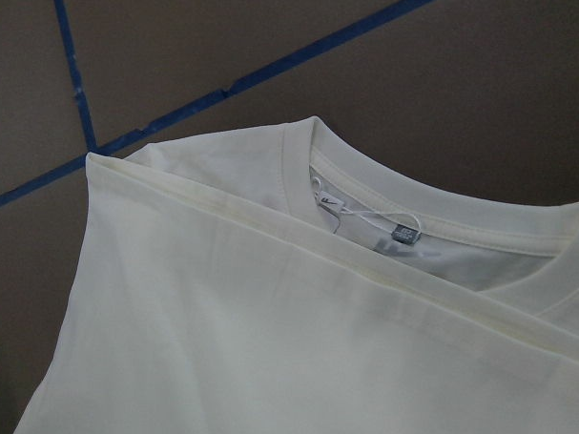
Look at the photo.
- Could you estimate how far the surface at <464, 144> is from the camera? Reply in plain English.
- Maybe 264 millimeters.
- Ranking the surface at <178, 415> and the surface at <22, 318> by distance from the camera, which comes out farther? Reply in plain English.
- That would be the surface at <22, 318>.
- how far apart the surface at <22, 318> and the surface at <377, 15>
Reply in plain English.
- They're about 376 millimeters apart.
